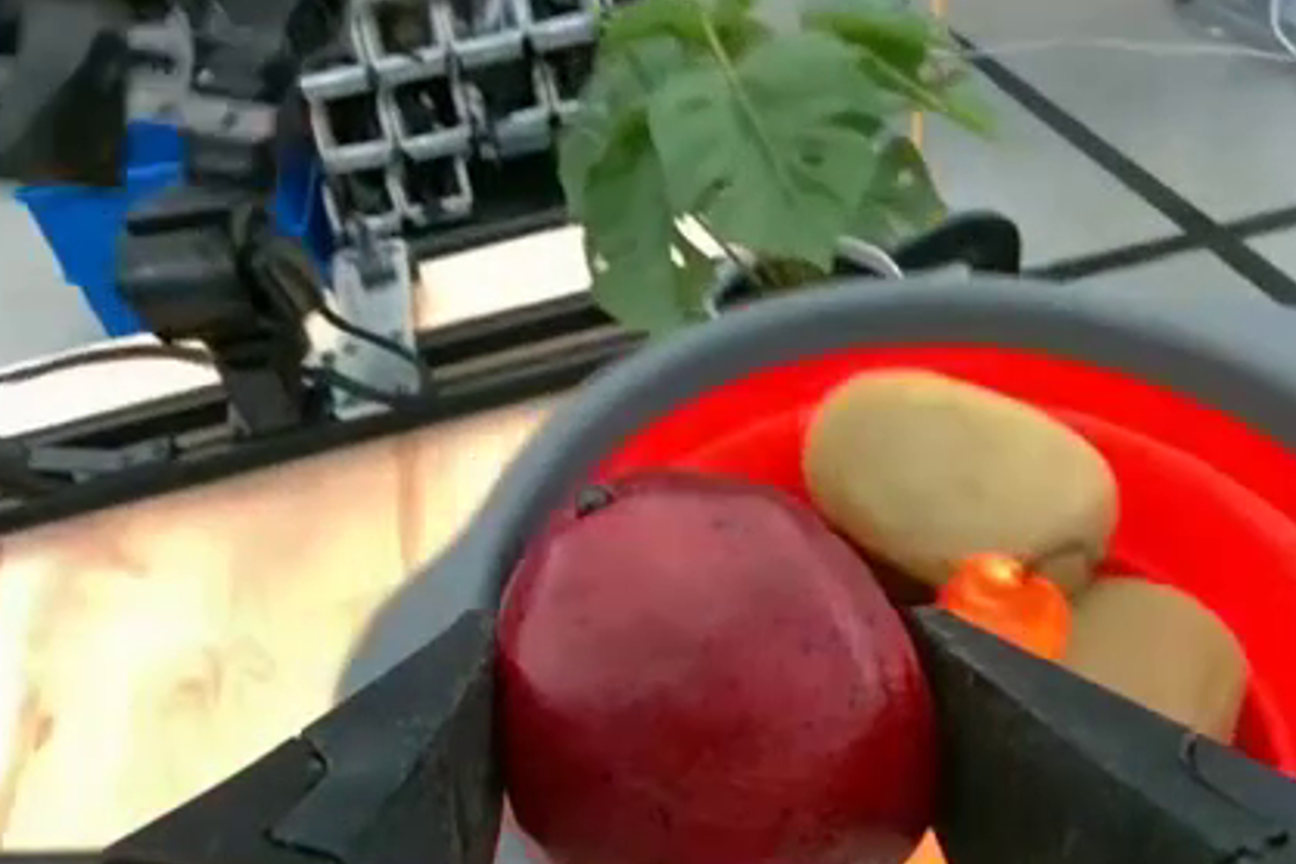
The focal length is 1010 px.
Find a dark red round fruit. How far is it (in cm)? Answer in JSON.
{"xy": [713, 700], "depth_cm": 8.7}
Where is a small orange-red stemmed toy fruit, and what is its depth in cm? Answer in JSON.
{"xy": [1005, 598], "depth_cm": 18.9}
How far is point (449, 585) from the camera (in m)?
0.209
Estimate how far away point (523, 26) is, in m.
2.038
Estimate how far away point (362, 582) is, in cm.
51.8
